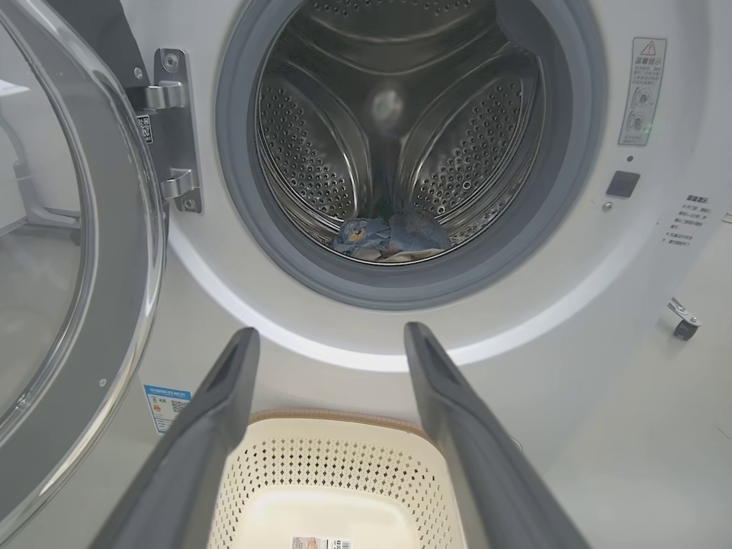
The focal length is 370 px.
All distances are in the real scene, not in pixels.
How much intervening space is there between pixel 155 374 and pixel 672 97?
0.599m

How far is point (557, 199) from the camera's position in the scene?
36.7 cm

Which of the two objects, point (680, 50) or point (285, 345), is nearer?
point (680, 50)

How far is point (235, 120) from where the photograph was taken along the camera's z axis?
324 mm

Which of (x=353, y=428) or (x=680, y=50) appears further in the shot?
(x=353, y=428)

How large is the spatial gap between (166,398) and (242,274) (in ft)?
0.706

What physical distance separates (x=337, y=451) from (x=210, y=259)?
0.306 meters

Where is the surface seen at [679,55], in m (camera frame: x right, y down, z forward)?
(0.243, -0.170, 0.309)

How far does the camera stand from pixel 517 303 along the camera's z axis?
42.1cm

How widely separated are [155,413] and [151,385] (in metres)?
0.053

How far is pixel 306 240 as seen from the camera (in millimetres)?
405

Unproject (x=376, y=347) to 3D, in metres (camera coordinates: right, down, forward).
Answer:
(0.012, 0.088, 0.451)

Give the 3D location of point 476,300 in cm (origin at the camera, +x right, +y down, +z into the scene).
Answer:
(12.0, 2.9, 42.6)

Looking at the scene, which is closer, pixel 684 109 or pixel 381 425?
pixel 684 109

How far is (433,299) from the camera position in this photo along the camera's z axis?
1.404 feet

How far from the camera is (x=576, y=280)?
40.2 centimetres

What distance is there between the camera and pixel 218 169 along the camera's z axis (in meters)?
0.350

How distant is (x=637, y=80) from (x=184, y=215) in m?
0.419

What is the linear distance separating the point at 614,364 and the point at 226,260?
42.9 cm

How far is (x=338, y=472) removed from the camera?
1.666ft

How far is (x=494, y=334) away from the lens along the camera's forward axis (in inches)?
17.33
